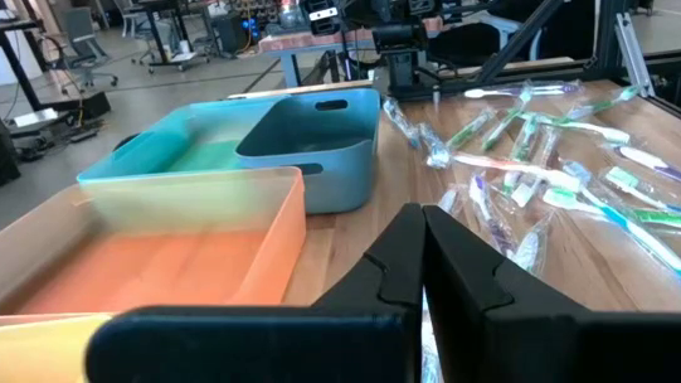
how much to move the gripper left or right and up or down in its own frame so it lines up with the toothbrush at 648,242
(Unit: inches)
Right: 7.9in and down: 4.6in.
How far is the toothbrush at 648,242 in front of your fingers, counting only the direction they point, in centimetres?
18.4cm.
